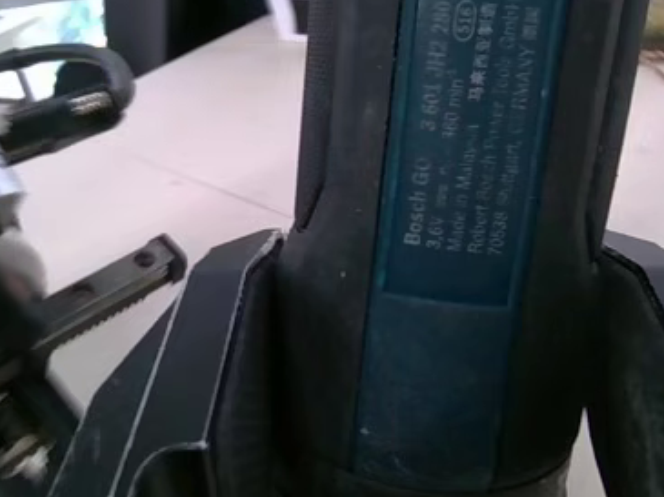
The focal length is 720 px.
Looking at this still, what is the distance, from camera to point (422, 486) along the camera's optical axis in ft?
0.250

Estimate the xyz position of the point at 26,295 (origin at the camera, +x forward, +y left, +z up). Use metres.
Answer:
(0.167, 0.070, -0.011)

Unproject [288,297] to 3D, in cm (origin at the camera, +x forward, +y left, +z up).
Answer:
(7.9, 0.5, -0.5)

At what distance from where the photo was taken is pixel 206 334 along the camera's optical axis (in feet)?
0.226

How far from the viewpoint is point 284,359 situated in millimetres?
81

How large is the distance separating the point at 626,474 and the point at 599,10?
0.046 m

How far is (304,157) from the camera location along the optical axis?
0.257 ft

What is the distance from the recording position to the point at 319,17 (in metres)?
0.073

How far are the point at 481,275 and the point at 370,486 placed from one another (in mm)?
27

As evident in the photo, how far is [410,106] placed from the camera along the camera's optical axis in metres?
0.066

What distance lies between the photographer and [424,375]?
73 millimetres

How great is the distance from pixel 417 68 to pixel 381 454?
0.132 ft

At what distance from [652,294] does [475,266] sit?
18 millimetres

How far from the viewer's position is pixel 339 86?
7.0cm

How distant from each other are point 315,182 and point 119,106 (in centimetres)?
9.5

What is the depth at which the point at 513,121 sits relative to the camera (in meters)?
0.066

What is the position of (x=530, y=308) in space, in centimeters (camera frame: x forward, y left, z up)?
(7.1, -2.0, -0.6)
